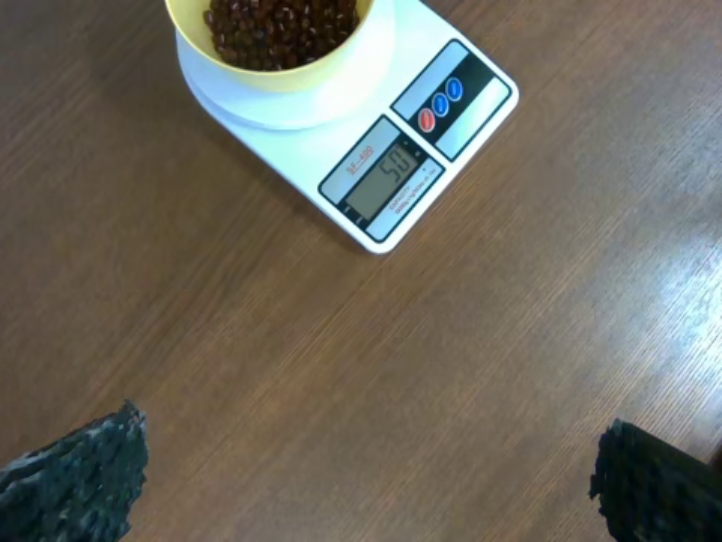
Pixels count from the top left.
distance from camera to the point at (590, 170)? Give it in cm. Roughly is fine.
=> It's about 34 cm away.
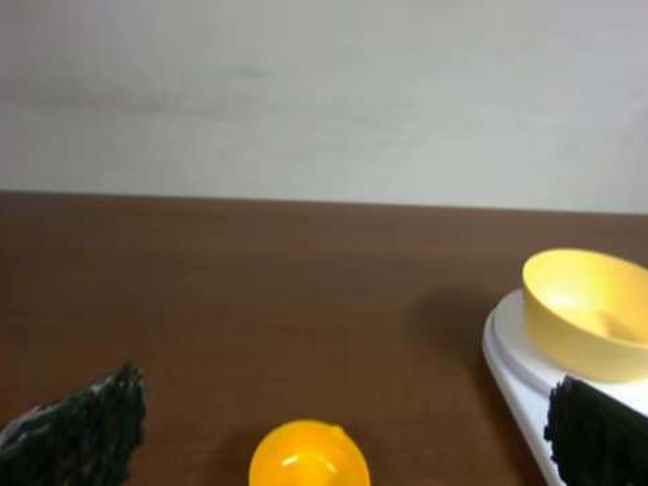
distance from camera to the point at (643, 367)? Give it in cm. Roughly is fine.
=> It's about 27 cm away.
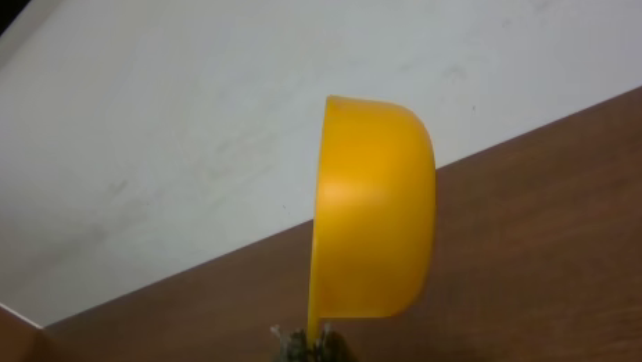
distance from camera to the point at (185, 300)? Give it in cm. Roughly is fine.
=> It's about 65 cm away.
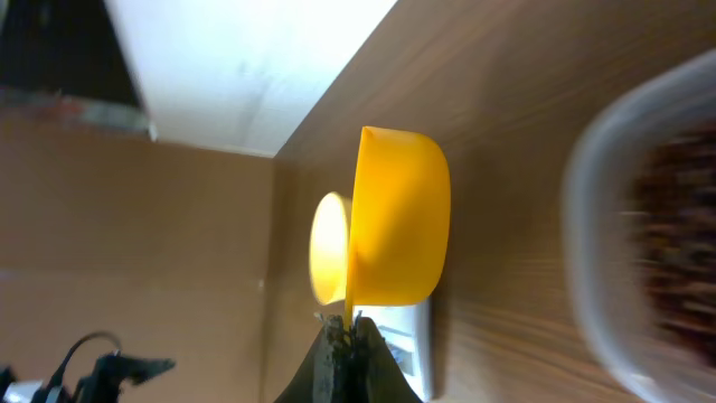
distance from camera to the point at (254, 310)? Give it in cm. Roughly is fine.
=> It's about 110 cm away.
